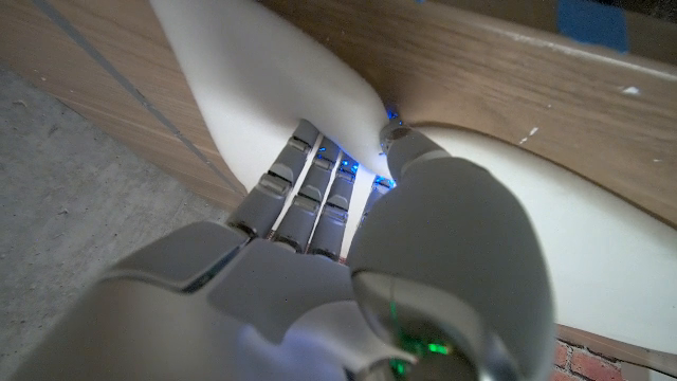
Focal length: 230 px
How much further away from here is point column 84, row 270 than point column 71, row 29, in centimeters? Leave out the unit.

30.1

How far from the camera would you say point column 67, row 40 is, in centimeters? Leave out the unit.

16.1

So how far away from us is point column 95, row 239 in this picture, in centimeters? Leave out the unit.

45.7

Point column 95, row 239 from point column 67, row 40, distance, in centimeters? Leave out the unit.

45.0

